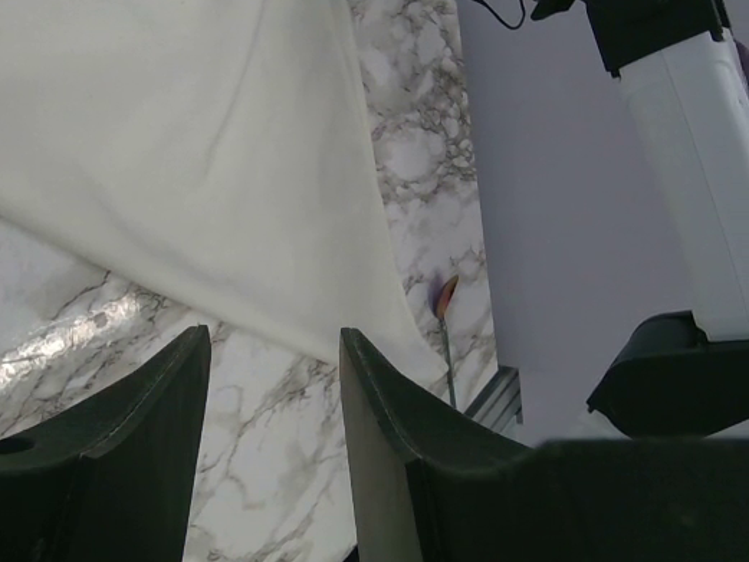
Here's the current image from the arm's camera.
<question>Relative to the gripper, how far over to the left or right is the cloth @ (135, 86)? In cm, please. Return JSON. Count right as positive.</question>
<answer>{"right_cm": -8.9}</answer>
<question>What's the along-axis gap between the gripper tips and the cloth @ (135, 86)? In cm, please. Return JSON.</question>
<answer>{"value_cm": 21.5}</answer>
